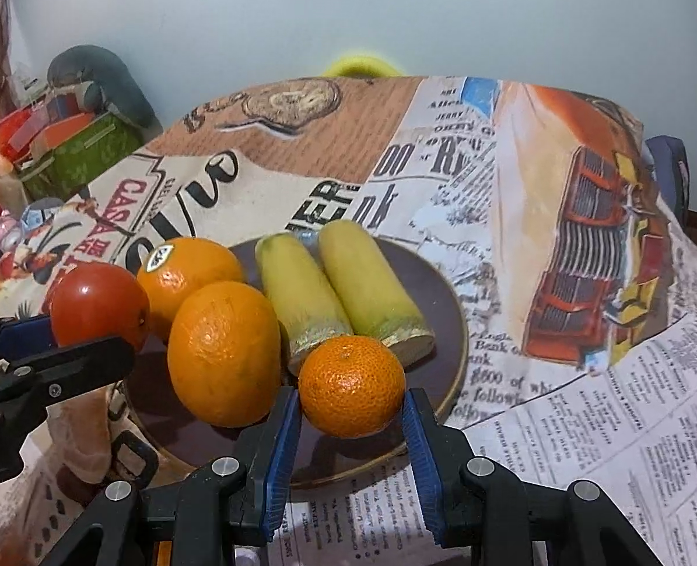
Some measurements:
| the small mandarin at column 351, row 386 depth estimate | 4.2 inches |
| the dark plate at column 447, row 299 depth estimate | 7.8 inches |
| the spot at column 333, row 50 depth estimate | 39.9 inches |
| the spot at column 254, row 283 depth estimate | 9.3 inches |
